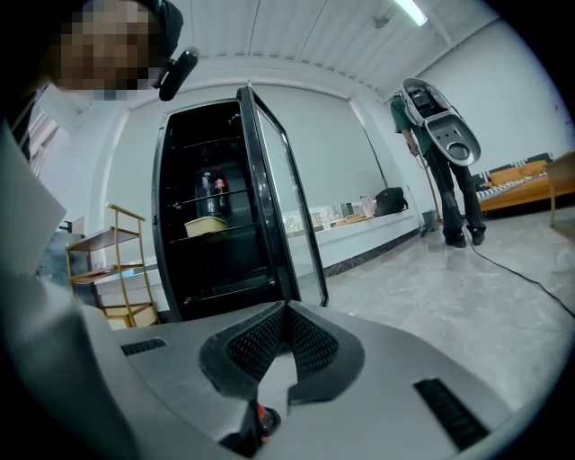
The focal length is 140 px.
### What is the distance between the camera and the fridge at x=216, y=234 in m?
0.41

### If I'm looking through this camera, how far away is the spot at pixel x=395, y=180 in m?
1.60

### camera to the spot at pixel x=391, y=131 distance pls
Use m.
1.67

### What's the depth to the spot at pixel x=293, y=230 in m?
0.55

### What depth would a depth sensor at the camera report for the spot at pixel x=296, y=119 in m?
1.38

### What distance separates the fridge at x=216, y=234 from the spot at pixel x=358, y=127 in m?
2.57

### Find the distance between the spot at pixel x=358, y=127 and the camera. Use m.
1.74

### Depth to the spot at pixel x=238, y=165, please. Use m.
0.72

